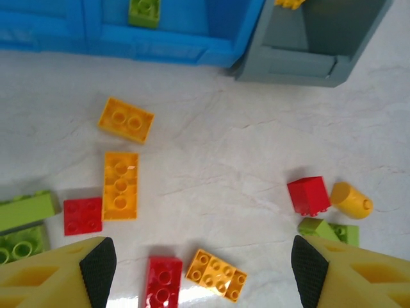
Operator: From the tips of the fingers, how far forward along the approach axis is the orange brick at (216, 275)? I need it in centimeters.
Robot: 10.8 centimeters
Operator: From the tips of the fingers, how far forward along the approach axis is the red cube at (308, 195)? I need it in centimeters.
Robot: 17.7 centimeters
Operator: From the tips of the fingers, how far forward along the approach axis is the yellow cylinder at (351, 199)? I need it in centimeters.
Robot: 19.4 centimeters
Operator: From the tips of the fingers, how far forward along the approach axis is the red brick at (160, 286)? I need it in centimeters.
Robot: 9.0 centimeters
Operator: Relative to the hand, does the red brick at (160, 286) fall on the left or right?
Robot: Left
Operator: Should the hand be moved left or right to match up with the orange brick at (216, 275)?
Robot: Right
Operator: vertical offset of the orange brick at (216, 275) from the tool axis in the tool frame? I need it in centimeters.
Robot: 15.0 centimeters down
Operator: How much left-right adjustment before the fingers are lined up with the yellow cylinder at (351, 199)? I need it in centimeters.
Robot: 19.2 centimeters right
